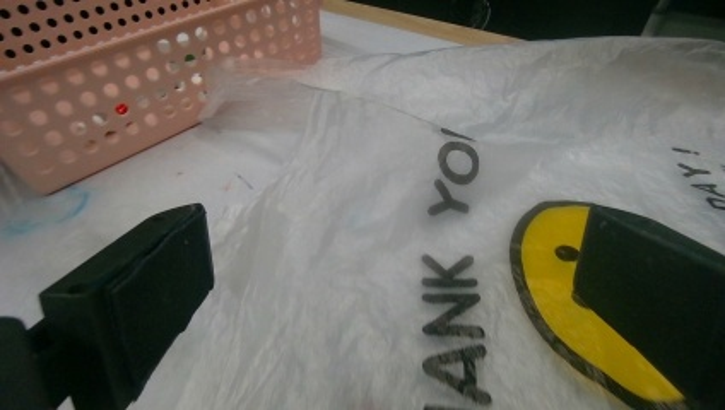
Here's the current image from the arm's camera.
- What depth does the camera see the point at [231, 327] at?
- about 7.0 inches
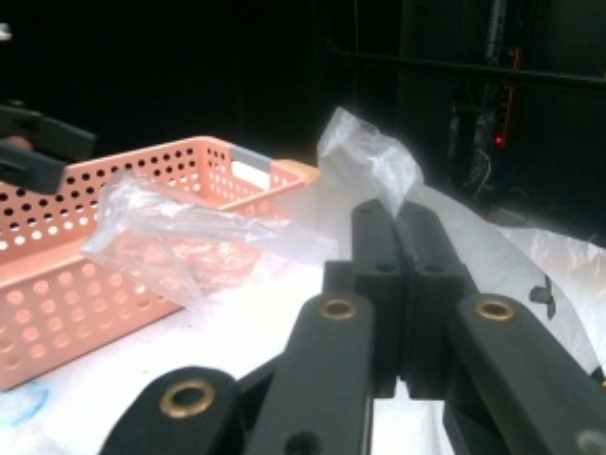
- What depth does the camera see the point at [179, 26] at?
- about 53.3 inches
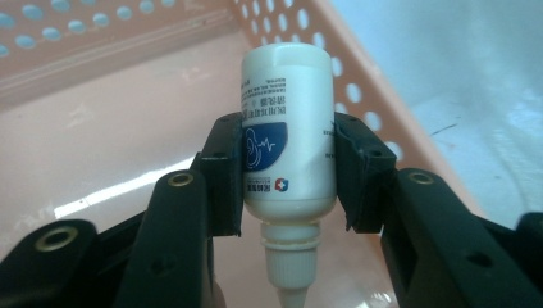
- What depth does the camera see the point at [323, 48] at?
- about 5.1 inches
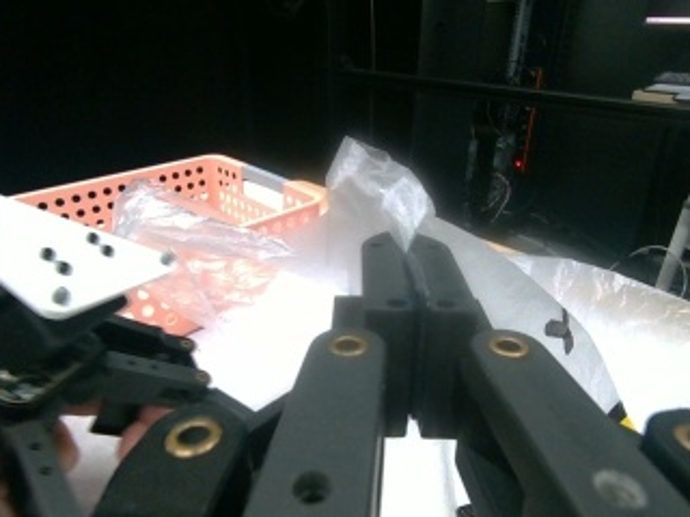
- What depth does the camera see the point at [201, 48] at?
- about 53.1 inches
